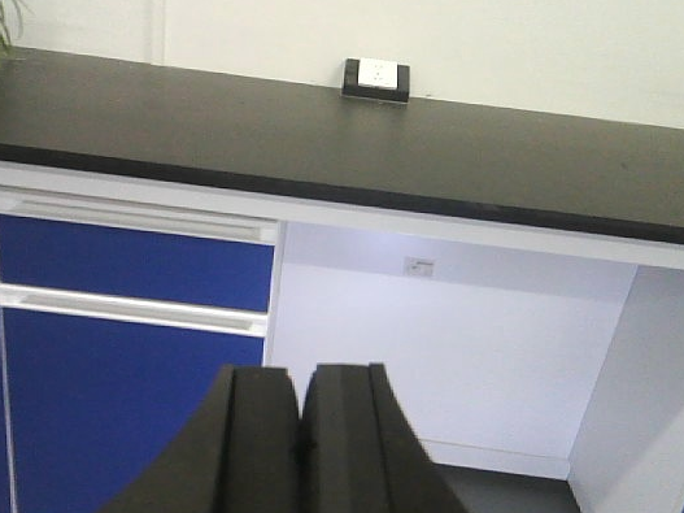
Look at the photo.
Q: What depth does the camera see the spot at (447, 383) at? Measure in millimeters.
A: Approximately 1391 mm.
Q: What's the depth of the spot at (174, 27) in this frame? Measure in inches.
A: It's about 55.7 in away.
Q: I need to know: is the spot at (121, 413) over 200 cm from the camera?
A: no
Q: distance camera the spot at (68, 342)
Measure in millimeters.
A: About 936 mm from the camera.
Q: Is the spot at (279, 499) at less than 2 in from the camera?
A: no
